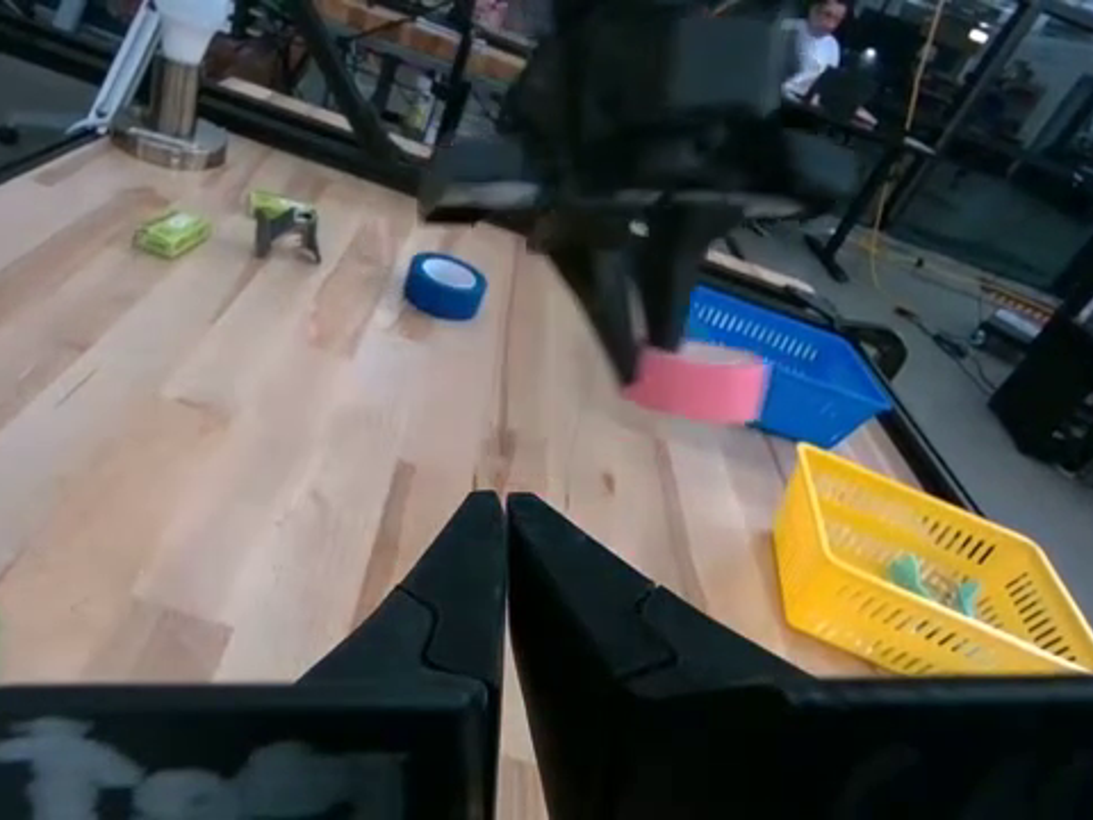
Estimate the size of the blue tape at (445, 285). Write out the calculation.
True size ≈ 5.8 cm
Edges: (408, 273), (481, 300)
Size in pixels = √((481 - 408)² + (300 - 273)²) = 78 px
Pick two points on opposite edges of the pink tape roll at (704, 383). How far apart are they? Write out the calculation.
True size ≈ 5.2 cm
Edges: (637, 371), (763, 394)
Size in pixels = √((763 - 637)² + (394 - 371)²) = 128 px
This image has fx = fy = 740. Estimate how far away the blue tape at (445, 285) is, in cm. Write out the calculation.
Distance from the camera = focal length · true size / size in pixels = 740 · 5.8 / 78 = 55.0 cm
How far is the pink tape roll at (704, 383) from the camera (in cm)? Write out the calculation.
Distance from the camera = focal length · true size / size in pixels = 740 · 5.2 / 128 = 30.1 cm
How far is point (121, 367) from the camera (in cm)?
39.4
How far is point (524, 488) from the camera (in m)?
0.420
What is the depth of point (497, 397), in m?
0.489
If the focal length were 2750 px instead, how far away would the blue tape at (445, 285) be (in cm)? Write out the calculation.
Distance from the camera = focal length · true size / size in pixels = 2750 · 5.8 / 78 = 204.5 cm
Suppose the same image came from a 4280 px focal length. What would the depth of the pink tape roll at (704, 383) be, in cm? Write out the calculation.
Distance from the camera = focal length · true size / size in pixels = 4280 · 5.2 / 128 = 173.9 cm
